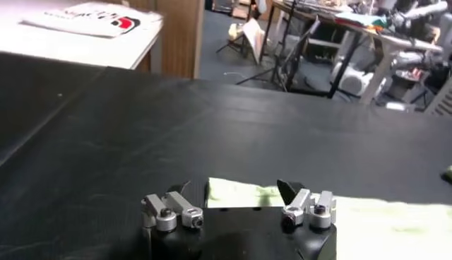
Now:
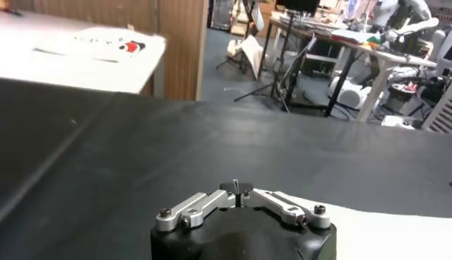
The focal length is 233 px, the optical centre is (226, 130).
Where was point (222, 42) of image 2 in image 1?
[223, 25]
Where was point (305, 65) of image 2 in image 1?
[307, 50]
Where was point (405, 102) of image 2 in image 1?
[408, 90]
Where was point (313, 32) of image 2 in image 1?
[316, 14]
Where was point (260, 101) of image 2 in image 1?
[260, 86]
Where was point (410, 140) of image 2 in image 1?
[412, 122]
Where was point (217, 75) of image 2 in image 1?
[217, 59]
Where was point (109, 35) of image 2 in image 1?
[102, 10]
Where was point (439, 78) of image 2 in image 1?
[444, 64]
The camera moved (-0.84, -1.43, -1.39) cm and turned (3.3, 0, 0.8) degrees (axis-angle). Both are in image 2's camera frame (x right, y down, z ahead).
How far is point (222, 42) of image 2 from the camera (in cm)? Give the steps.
Match in image 1: (223, 25)
Lens distortion: small
Without the rotation = (223, 25) rotated by (-3.3, 0, -0.8) degrees = (222, 41)
Parallax in y = 41 - 42 = -1 px, too small to triangulate
Depth: about 464.2 cm
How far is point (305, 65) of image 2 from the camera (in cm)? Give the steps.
Match in image 1: (307, 50)
Lens distortion: small
Without the rotation = (307, 50) rotated by (-3.3, 0, -0.8) degrees = (305, 64)
Parallax in y = 64 - 65 = -1 px, too small to triangulate
Depth: about 368.1 cm
